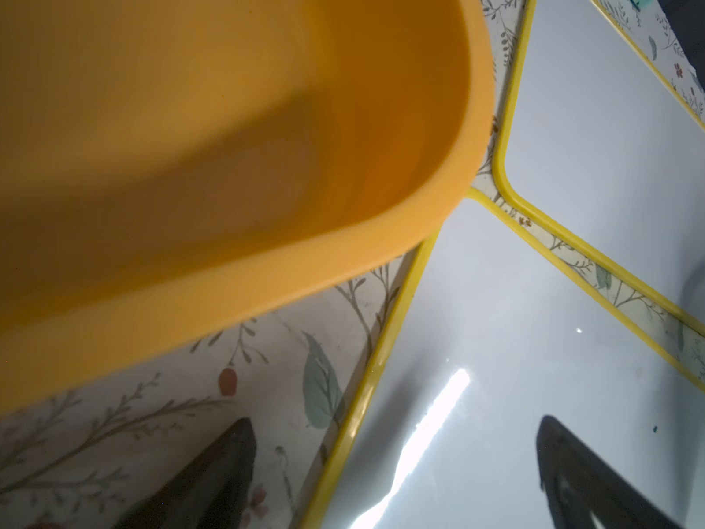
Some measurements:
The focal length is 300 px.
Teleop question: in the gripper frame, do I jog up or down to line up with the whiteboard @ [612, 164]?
Move the gripper up.
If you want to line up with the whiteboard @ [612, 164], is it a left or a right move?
Easy: right.
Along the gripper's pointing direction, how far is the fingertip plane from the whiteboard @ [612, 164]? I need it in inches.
Roughly 6.7 inches ahead of the tips.
